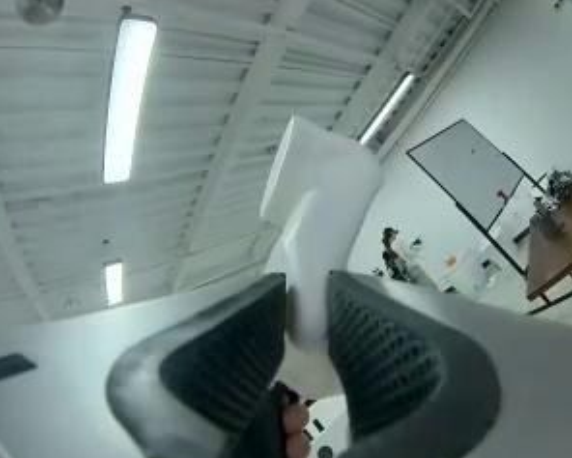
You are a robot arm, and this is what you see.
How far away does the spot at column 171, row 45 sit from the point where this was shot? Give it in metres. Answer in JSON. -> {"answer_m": 1.60}
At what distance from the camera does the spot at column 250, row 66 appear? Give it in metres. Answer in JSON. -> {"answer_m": 2.12}
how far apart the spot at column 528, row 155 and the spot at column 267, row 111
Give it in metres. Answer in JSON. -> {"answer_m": 3.73}
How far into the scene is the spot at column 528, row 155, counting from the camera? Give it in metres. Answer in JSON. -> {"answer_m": 3.33}
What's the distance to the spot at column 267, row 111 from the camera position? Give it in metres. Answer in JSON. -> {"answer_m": 2.79}
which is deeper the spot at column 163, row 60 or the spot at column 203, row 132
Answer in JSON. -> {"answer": "spot at column 203, row 132"}
